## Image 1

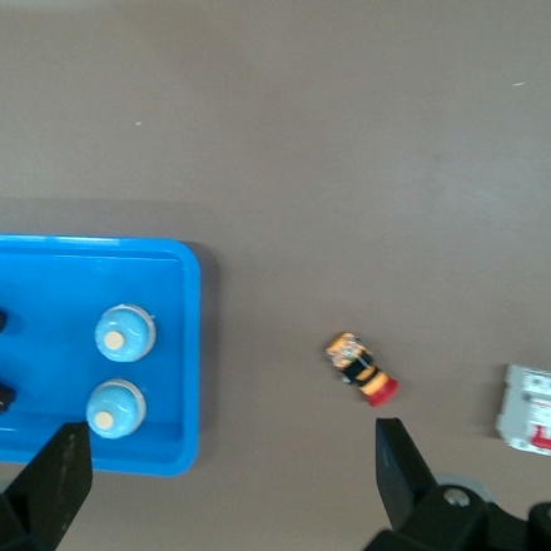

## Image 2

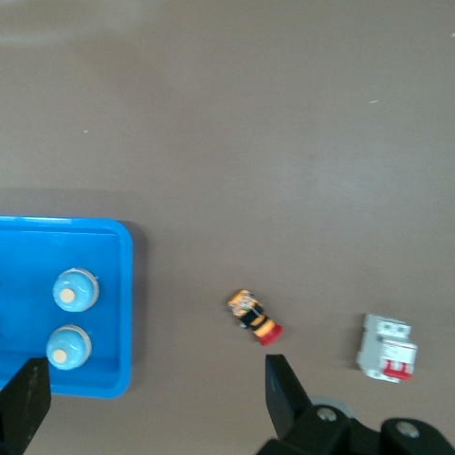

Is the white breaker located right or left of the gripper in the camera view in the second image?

right

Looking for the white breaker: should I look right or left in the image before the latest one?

right

